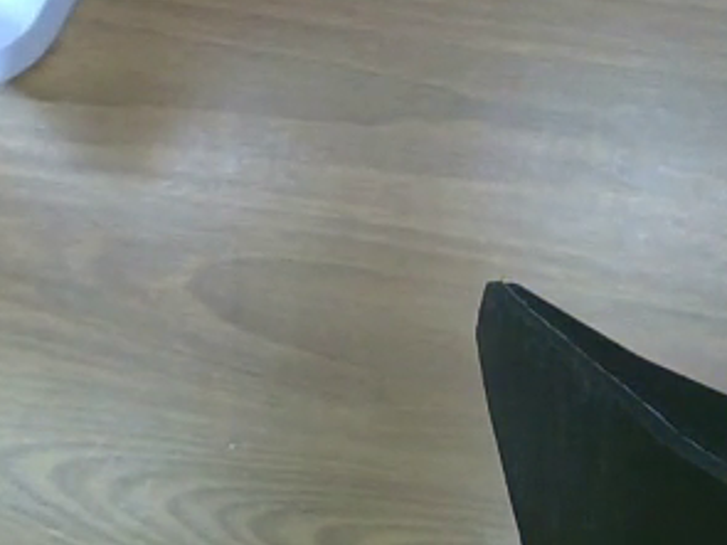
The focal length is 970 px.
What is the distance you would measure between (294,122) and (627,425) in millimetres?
214

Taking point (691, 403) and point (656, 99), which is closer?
point (691, 403)

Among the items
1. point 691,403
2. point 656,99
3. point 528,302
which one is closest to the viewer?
point 691,403

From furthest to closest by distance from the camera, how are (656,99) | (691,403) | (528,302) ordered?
1. (656,99)
2. (528,302)
3. (691,403)

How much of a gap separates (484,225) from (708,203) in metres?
0.06

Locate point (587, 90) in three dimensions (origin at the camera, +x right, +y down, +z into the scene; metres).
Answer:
(0.065, -0.054, 0.290)

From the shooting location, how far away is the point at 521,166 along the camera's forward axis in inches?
11.52

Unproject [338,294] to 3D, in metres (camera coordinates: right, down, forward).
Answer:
(-0.008, 0.006, 0.298)

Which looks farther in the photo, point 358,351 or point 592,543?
point 358,351

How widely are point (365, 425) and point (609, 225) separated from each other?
3.65 inches

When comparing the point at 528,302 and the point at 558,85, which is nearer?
the point at 528,302

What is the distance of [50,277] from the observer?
30.6 centimetres

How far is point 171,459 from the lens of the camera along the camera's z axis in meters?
0.30

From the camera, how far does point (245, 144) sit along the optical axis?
0.981 feet

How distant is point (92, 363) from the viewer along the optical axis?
305 millimetres

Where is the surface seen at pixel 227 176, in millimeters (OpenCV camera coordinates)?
(-43, -30, 300)

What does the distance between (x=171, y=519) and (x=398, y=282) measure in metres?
0.10

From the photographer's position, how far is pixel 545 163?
0.958ft

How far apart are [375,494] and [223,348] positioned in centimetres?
6.3

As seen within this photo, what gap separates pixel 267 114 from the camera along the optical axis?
29.8 centimetres

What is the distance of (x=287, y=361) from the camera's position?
0.30 m

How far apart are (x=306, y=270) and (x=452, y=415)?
0.06m

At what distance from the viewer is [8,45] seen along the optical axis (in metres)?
0.28
